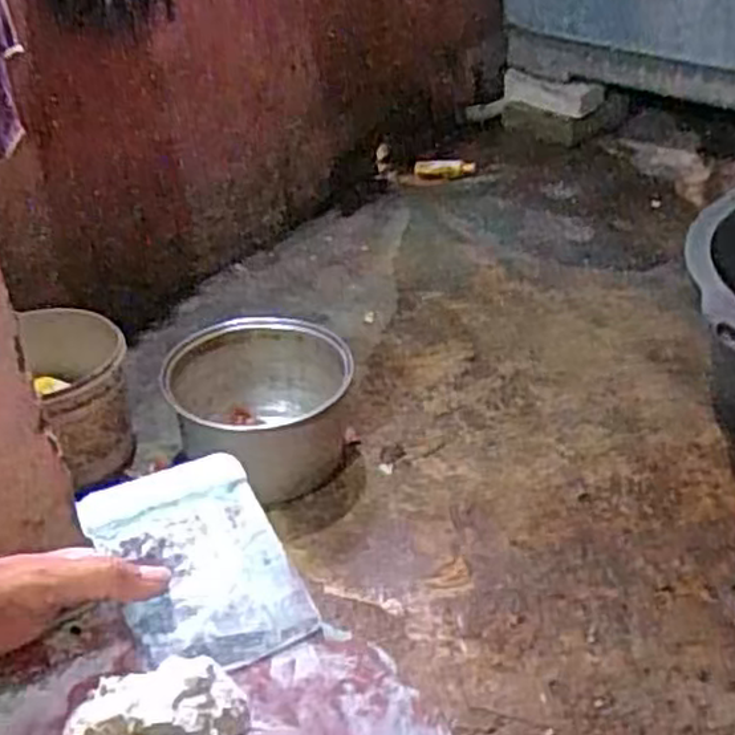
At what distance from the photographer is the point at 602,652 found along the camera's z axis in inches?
38.51

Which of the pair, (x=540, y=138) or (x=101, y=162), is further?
(x=540, y=138)

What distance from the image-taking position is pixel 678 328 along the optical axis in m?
1.438

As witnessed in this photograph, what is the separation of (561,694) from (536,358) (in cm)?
59.8

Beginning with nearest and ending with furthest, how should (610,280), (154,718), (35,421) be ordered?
(154,718) → (35,421) → (610,280)

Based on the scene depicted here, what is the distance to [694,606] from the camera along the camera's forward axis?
1022 millimetres

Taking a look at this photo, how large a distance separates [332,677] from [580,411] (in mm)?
988

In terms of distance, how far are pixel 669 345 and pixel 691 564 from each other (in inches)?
17.77

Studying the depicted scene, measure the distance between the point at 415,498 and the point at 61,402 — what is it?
46.0cm

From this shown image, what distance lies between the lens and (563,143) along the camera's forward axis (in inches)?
82.60

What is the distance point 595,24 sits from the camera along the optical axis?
1.913m

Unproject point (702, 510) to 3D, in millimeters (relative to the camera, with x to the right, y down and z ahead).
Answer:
(427, 182, 1144)

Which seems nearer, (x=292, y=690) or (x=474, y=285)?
(x=292, y=690)

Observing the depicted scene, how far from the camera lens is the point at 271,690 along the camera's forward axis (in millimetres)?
381

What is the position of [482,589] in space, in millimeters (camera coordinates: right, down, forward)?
(134, 260, 1045)

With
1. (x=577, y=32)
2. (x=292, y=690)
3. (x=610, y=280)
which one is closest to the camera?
(x=292, y=690)

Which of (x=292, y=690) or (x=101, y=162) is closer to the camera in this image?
(x=292, y=690)

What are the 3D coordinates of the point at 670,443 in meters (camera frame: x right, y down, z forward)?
(0.424, 0.107, 1.254)

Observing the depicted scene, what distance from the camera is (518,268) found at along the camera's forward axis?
163.5cm

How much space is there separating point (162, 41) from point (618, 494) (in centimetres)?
93.3

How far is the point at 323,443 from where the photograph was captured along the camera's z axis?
1273 mm

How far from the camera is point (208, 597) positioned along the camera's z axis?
15.79 inches

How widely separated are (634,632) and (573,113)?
1.375 m
